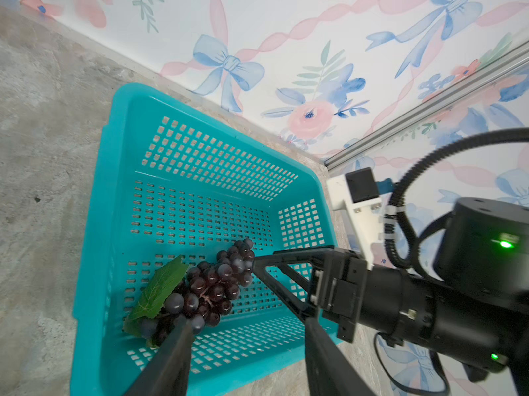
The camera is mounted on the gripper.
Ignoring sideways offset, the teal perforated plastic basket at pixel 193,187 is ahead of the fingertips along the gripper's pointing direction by 0.255m.
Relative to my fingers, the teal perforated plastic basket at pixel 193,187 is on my left.
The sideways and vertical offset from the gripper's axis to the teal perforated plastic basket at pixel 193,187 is 0.087m to the left and 0.049m down.
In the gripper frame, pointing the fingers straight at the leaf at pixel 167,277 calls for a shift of 0.088m to the left and 0.087m down.
